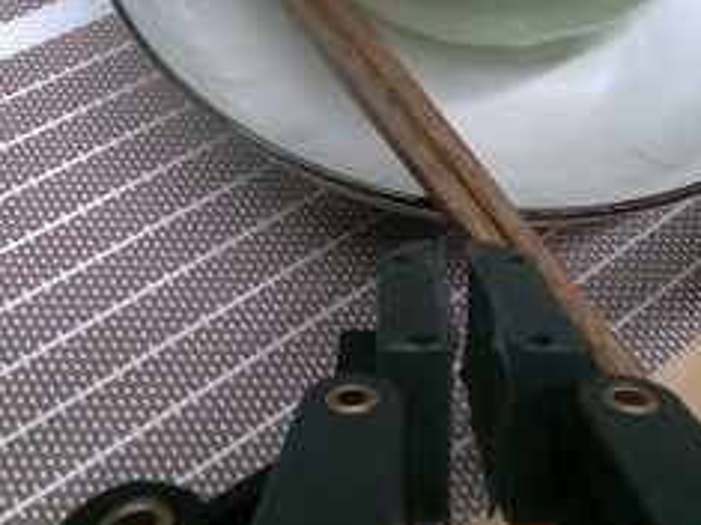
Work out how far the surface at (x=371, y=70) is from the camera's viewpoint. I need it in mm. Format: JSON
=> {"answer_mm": 99}
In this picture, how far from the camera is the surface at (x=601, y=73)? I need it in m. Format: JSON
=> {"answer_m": 0.158}
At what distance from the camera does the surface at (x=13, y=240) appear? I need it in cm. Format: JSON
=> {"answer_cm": 14.4}
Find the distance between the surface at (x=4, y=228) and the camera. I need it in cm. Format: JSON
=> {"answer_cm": 14.6}
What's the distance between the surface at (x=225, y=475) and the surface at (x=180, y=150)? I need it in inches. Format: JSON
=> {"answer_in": 3.0}
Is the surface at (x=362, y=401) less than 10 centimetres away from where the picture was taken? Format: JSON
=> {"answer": true}
